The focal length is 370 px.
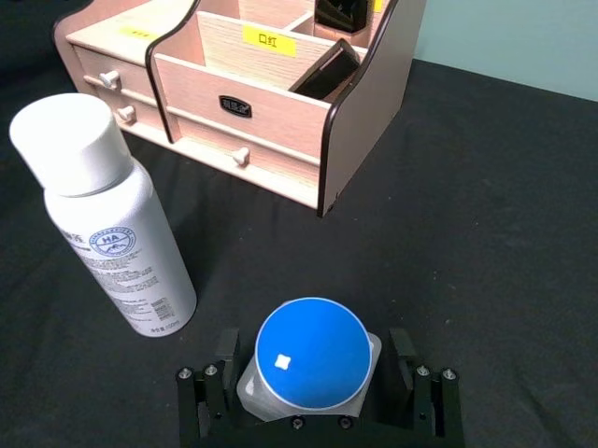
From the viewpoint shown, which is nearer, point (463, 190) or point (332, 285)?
point (332, 285)

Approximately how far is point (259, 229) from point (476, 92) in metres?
0.317

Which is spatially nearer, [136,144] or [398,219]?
[398,219]

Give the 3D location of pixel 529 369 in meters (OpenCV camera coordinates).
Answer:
(0.139, 0.087, 0.218)

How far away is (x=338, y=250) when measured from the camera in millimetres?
276

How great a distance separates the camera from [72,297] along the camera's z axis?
0.249 meters

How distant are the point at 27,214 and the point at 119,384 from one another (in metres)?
0.177

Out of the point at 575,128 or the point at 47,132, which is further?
the point at 575,128

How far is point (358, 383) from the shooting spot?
0.143 metres

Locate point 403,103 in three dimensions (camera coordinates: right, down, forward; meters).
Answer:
(0.119, -0.136, 0.411)

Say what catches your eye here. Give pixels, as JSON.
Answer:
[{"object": "blue-lidded round clear jar", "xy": [308, 365]}]

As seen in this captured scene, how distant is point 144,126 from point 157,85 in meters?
0.074

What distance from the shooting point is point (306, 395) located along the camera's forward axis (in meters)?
0.141

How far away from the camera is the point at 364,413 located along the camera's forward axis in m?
0.206

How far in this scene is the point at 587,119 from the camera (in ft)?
1.278

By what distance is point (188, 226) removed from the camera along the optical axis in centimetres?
29.2

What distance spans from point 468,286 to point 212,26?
292mm

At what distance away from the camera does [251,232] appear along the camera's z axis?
28.8 centimetres
